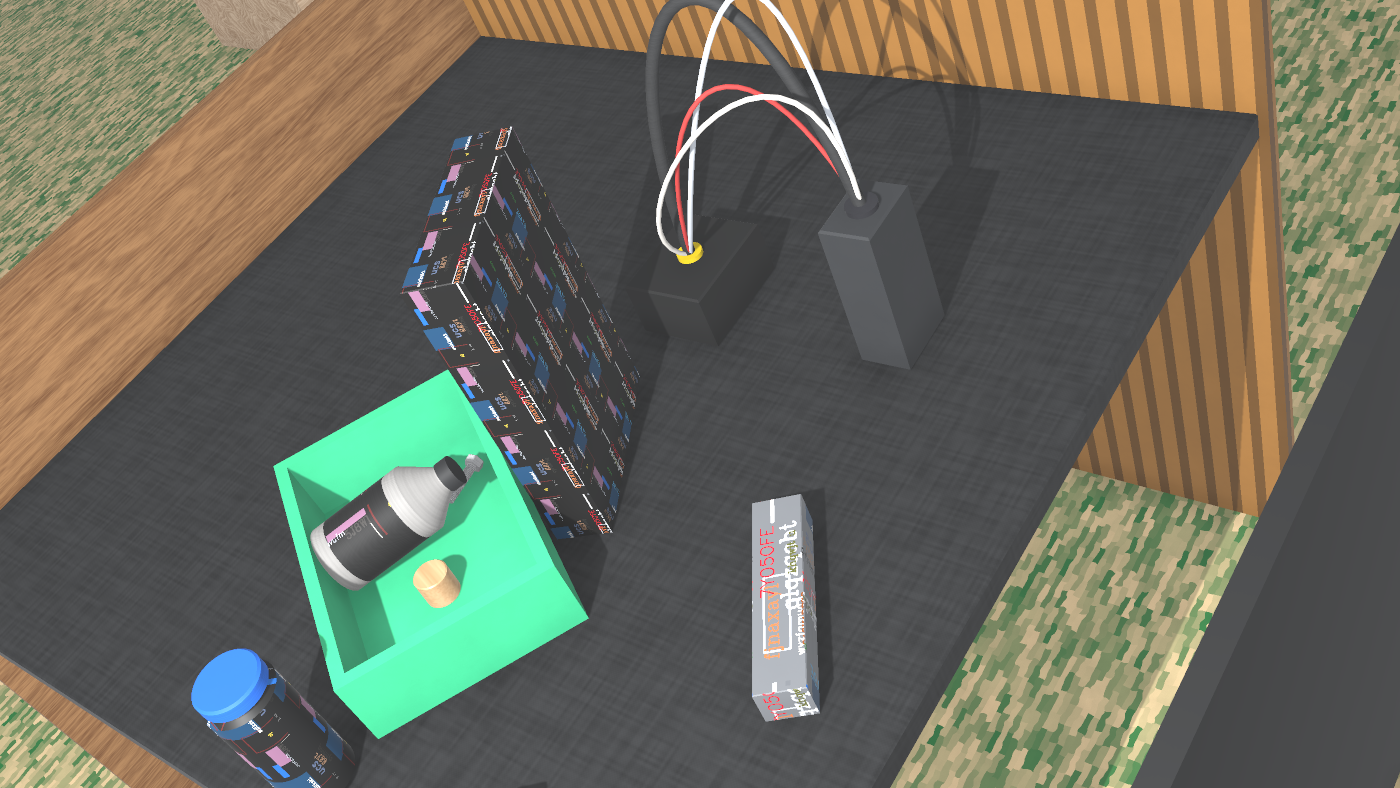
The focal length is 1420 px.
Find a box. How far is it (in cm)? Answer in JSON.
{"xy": [784, 610], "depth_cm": 108.8}
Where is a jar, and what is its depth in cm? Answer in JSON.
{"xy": [270, 723], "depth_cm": 107.3}
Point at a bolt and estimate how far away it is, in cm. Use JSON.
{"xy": [469, 470], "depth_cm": 135.0}
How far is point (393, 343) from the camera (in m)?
1.551
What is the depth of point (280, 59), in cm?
173.2
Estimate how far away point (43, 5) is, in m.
4.491
